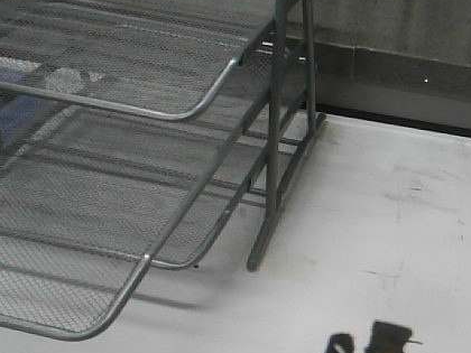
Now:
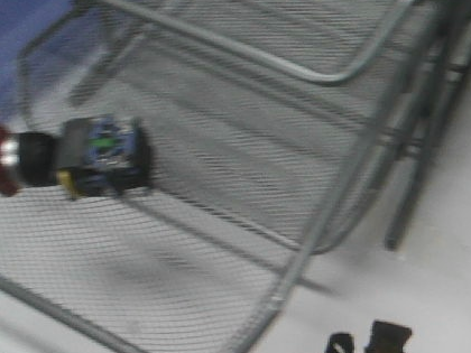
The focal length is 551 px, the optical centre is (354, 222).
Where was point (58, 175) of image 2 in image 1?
out of view
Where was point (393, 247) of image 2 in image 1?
[253, 269]
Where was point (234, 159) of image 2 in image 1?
[113, 225]
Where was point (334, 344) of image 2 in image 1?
on the gripper
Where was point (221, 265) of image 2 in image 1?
[104, 301]
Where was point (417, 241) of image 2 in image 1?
[274, 263]
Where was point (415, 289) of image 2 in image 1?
[274, 295]
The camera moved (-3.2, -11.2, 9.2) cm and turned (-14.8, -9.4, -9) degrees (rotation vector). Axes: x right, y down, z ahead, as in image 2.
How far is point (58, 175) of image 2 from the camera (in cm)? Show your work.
Match in image 1: out of view, so can't triangulate
Depth: about 27.9 cm
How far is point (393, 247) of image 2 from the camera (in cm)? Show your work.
Match in image 1: (253, 269)
Lens distortion: small
With the camera's turn undone = (253, 269) rotated by (14.8, 9.4, 9) degrees = (349, 117)
Parallax in y = 117 - 247 = -130 px
Pixels from centre = 117 - 222 = -105 px
Depth = (focal length * move down - pixels from centre * move ahead) / parallax = (551 * (-11.2) - (-105) * 9.2) / (-130) = (-6171.2 - (-966)) / (-130) = -5205.2 / (-130) = 40.0 cm
